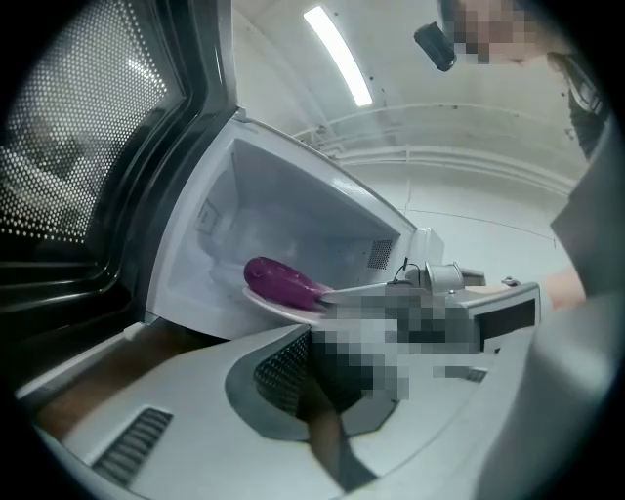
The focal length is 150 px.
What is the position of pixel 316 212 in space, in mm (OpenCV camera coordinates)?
(8, -75, 291)

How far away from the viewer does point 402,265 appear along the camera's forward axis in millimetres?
231

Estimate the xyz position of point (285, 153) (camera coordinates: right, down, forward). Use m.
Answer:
(-0.031, -0.110, 0.149)

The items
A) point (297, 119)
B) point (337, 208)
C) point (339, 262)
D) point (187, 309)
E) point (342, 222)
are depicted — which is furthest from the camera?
point (297, 119)

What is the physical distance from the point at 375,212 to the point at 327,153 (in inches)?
107.30

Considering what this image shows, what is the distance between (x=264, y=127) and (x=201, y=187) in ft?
0.325

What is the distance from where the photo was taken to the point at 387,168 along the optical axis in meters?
2.274

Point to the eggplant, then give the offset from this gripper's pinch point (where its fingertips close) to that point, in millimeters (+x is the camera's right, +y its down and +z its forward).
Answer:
(282, 281), offset (-41, -18, 49)

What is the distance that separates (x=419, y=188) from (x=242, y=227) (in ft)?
8.271

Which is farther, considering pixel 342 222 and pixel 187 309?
pixel 342 222

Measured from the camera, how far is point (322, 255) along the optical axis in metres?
0.429

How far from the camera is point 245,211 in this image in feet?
1.180

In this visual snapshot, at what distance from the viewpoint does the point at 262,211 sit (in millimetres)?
373

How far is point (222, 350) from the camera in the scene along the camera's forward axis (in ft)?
0.202

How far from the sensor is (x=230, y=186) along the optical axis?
21.8 centimetres

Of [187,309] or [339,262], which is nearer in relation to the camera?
[187,309]

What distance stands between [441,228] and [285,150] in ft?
7.330

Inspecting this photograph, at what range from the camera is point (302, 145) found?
6.09 inches
